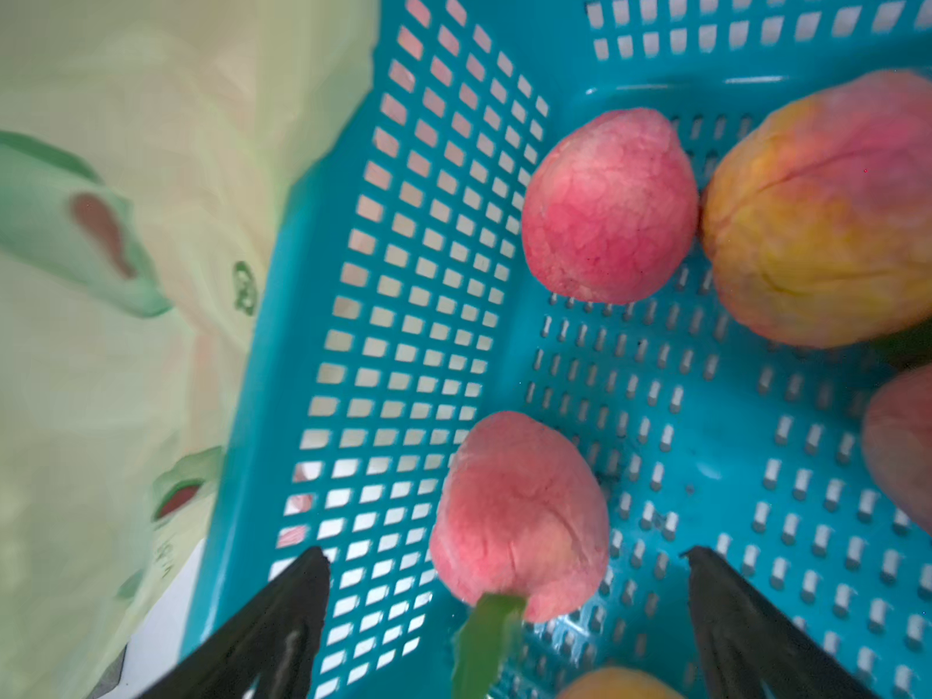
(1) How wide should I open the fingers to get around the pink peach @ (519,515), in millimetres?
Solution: I'd put it at 58 mm.
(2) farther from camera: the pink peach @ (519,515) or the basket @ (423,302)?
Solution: That would be the basket.
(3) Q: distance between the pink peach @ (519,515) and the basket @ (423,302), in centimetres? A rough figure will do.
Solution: Around 8 cm.
